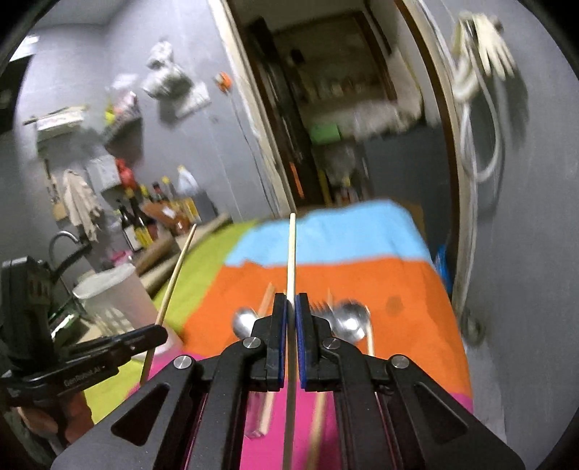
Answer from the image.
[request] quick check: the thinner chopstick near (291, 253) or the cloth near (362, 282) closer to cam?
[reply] The thinner chopstick
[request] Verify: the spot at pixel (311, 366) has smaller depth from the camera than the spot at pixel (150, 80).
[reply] Yep
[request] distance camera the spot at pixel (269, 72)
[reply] About 121.7 cm
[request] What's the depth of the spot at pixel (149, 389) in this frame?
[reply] About 4.8 cm
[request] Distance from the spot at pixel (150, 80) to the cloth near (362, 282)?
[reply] About 99.2 cm
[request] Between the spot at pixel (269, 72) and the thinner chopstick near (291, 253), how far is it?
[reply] About 159.8 cm
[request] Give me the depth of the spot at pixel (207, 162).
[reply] About 80.0 cm
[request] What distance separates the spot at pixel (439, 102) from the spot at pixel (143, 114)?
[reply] About 125.4 cm
